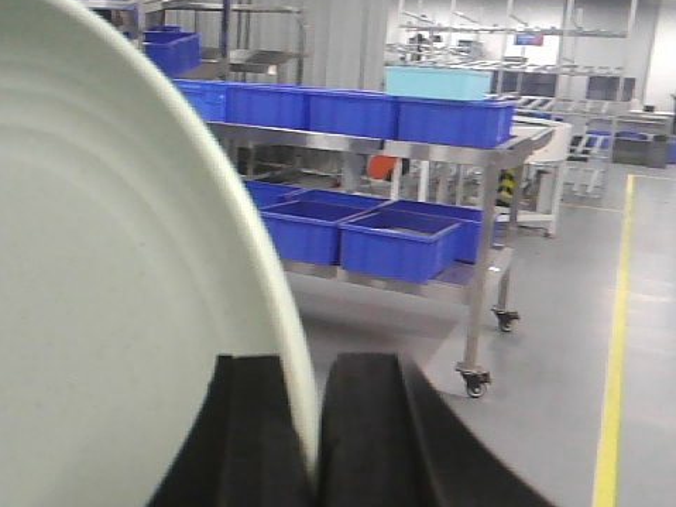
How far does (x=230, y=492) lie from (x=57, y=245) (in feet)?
0.329

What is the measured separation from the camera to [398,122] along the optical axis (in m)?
2.167

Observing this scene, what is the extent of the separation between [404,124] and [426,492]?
6.968 feet

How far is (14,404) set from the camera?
16.5 cm

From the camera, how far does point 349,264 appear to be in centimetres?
227.9

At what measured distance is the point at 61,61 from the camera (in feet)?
0.498

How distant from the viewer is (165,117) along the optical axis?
5.42 inches

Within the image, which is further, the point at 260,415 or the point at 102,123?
the point at 102,123

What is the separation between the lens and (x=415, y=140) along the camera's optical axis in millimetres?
2153

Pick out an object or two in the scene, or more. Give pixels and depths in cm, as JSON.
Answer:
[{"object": "green plate", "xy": [45, 291], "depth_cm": 16.2}]

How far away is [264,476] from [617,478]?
2.254m

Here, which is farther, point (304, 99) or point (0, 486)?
point (304, 99)

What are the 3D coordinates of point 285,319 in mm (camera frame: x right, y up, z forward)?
(-8, -11, 112)

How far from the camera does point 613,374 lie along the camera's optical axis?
277.9 centimetres

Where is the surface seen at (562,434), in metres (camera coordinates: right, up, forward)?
(0.709, -0.570, 2.289)

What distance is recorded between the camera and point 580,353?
2930 mm

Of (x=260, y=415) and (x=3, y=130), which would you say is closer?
(x=260, y=415)

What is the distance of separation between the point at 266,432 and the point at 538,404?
2507 mm
